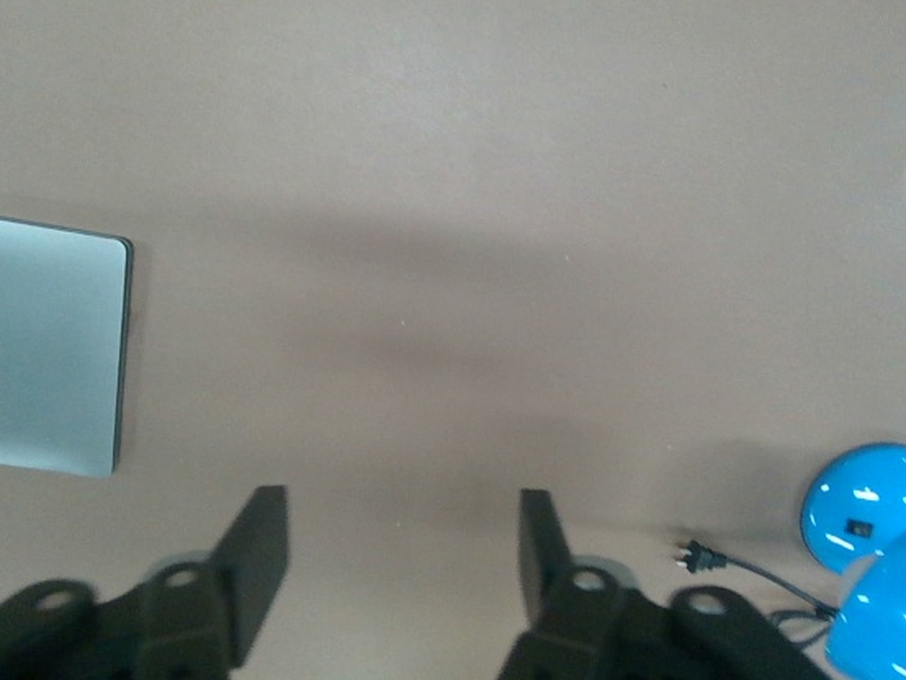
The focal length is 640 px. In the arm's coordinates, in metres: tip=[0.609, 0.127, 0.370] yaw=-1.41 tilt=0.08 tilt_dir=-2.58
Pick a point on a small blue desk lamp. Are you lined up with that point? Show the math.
Small blue desk lamp: at (892, 546)
Spot straight below the gripper: (418, 279)
Offset right in the picture ≈ 0.275 m
Offset up in the picture ≈ -0.132 m
Picture right, in the arm's axes = (cos(yaw), sin(yaw)) = (cos(-1.41), sin(-1.41)) = (0.160, -0.987)
Picture up, in the arm's axes = (-sin(yaw), cos(yaw)) = (0.987, 0.160)
Move = offset right × picture right + offset up × picture up = 0.275 × (0.160, -0.987) + (-0.132) × (0.987, 0.160) = (-0.086, -0.293) m
Target = tip + move = (0.609, 0.127) + (-0.086, -0.293) = (0.523, -0.166) m
Distance to move = √((-0.086)² + (-0.293)²) = 0.305 m
Lined up (within 0.02 m)? 0.305 ≥ 0.02, so no
